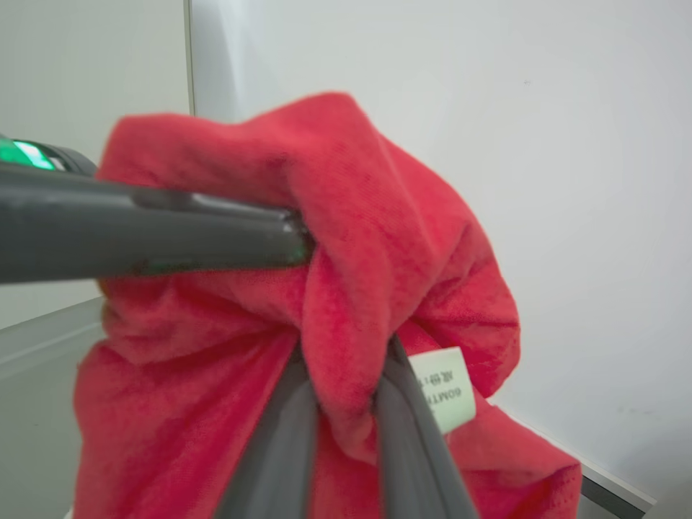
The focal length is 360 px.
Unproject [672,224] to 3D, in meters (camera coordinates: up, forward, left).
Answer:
(0.045, 0.421, -0.408)

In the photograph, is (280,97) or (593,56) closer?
(593,56)

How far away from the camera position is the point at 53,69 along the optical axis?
449 millimetres

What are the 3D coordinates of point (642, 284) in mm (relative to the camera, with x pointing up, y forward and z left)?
(-33, 458, -402)

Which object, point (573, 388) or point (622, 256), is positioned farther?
point (573, 388)

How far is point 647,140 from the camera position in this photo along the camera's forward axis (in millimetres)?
421

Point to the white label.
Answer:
(445, 390)

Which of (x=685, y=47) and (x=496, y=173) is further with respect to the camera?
(x=496, y=173)

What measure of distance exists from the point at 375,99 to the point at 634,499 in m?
0.816

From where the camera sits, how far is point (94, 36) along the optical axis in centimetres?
47.3

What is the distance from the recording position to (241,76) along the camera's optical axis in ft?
3.054

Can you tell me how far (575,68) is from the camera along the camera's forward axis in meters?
0.456

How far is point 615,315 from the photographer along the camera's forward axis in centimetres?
48.9

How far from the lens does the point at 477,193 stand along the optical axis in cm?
58.7

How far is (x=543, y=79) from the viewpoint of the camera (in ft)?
1.591

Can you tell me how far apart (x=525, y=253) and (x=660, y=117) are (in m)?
0.236

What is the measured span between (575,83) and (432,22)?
24.1 centimetres

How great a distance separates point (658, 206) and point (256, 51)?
0.863 m
